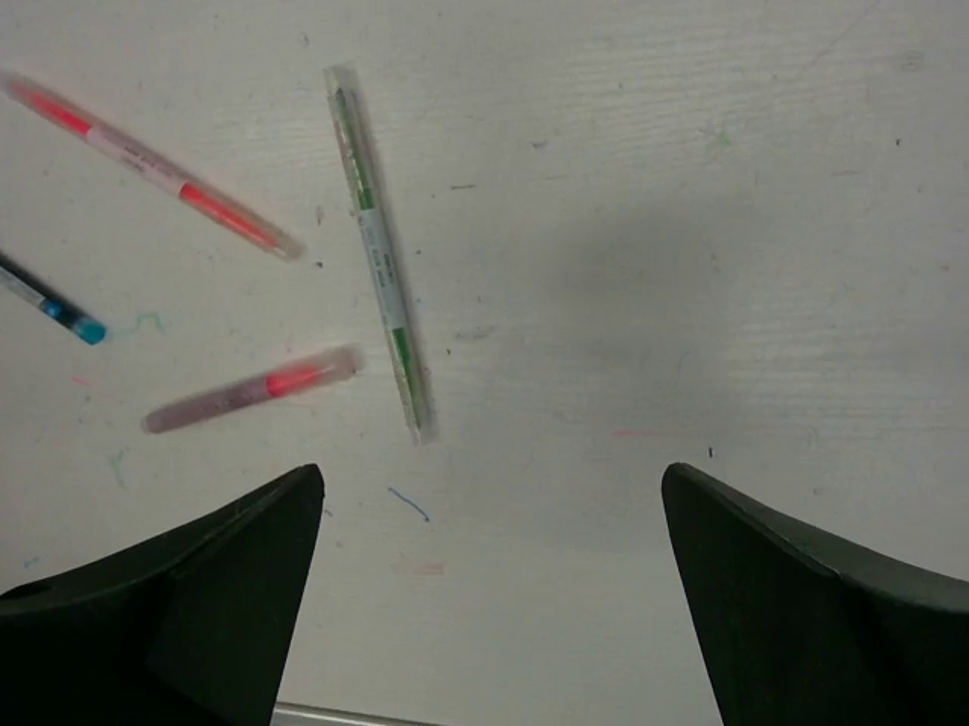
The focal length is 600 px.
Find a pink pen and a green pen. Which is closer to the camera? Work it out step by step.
Pink pen: pixel (338, 363), depth ≈ 26.2 cm
Green pen: pixel (341, 83), depth ≈ 22.6 cm
Compare the depths: 22.6 < 26.2
Answer: green pen
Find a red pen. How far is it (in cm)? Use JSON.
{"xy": [35, 97], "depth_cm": 25.8}
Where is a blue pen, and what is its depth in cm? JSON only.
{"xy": [18, 280], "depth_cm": 28.3}
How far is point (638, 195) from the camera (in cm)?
21.3
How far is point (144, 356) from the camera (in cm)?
28.7
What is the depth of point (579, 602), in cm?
27.0
